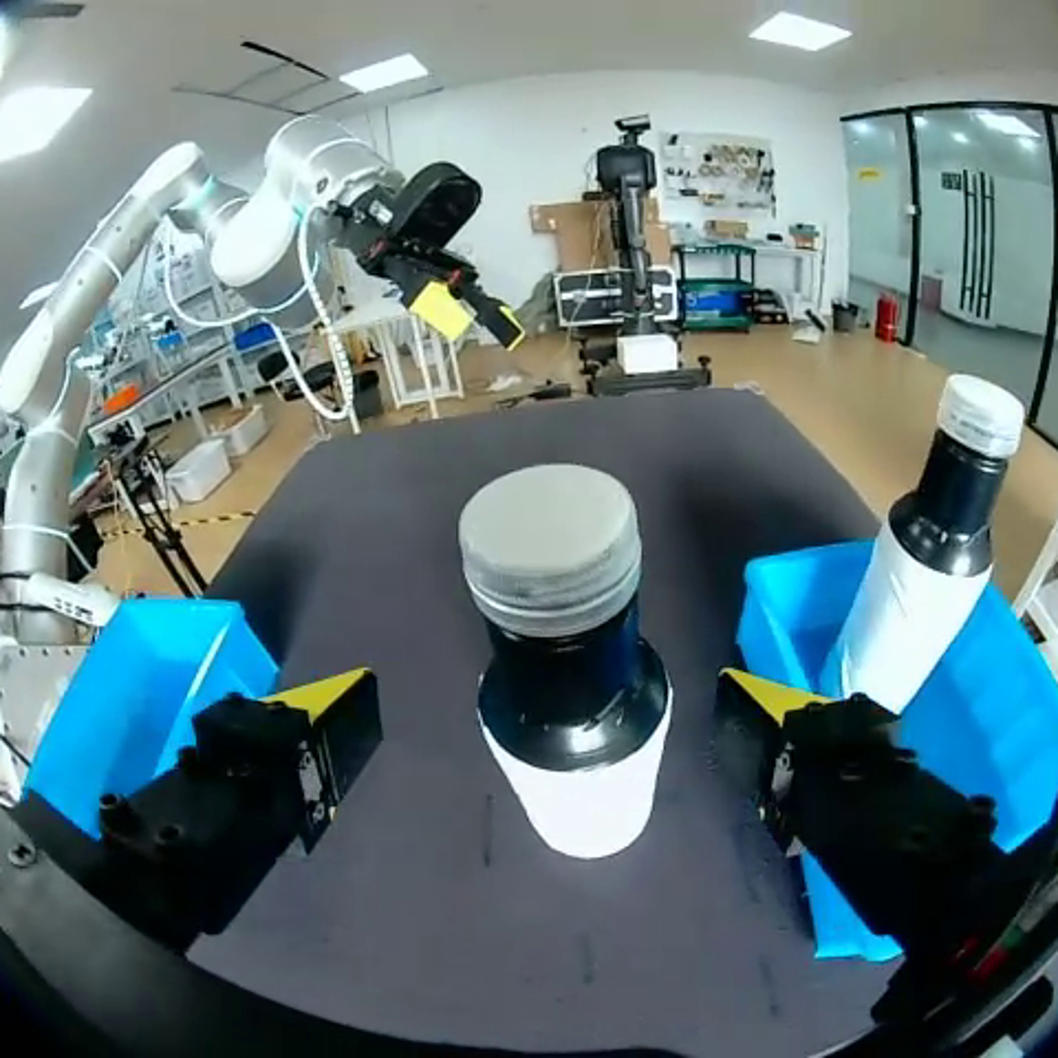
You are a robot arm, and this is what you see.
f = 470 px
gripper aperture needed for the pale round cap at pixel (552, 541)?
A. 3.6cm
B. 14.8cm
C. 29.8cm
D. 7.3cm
A.
